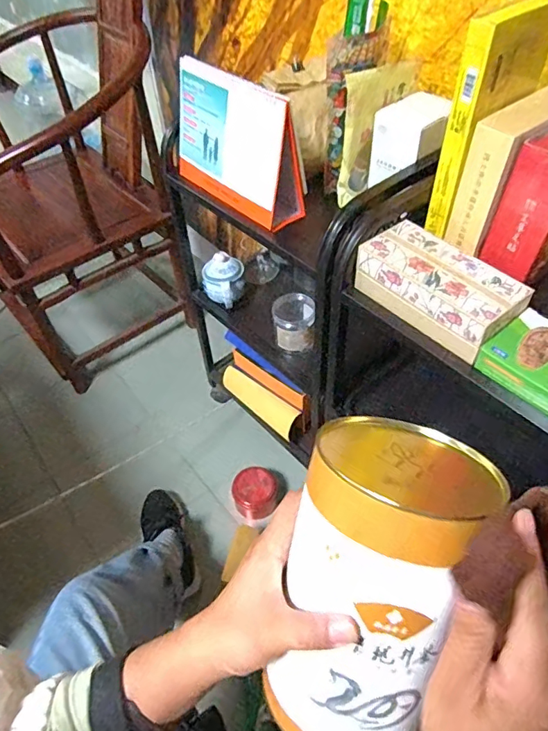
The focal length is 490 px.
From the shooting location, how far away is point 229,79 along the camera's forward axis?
0.720 metres

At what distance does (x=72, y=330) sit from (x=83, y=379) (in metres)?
0.278

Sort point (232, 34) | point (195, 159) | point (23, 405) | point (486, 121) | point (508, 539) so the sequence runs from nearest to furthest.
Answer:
point (508, 539) < point (486, 121) < point (195, 159) < point (232, 34) < point (23, 405)

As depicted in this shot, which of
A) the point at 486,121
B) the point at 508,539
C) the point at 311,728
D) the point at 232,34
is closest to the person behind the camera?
the point at 508,539

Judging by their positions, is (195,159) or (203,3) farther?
(203,3)

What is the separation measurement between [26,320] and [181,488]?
585 millimetres

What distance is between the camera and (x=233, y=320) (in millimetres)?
1168

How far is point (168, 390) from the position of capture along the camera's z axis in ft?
4.839

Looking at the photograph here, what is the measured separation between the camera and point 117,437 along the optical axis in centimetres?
133.1

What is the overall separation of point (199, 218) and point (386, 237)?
104.2 centimetres

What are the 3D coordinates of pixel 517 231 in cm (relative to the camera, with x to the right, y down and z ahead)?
(30.5, -16.8, 61.8)

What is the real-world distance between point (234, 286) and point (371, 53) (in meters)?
0.503

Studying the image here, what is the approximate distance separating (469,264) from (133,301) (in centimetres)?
129.9

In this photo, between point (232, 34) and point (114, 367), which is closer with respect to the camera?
point (232, 34)

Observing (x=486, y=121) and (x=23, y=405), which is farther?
(x=23, y=405)

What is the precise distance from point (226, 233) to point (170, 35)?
0.550 metres

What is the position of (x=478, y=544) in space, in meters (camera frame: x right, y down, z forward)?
(0.102, 0.090, 0.246)

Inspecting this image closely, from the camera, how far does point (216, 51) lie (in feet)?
3.942

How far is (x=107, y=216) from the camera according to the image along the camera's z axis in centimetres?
120.4

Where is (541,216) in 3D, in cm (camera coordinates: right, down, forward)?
(31.7, -17.7, 58.4)

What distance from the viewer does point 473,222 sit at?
0.643 metres

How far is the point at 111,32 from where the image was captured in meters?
1.220

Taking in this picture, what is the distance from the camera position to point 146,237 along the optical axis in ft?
4.277
